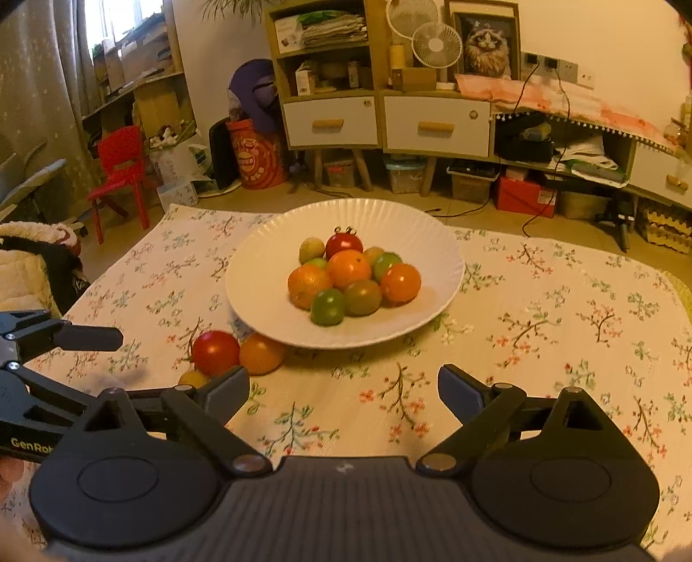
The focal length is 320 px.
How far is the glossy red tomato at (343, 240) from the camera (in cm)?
29.2
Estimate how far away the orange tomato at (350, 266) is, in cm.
28.0
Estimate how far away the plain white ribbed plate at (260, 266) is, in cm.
27.1
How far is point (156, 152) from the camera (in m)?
1.30
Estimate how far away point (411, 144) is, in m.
1.00
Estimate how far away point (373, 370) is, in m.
0.23
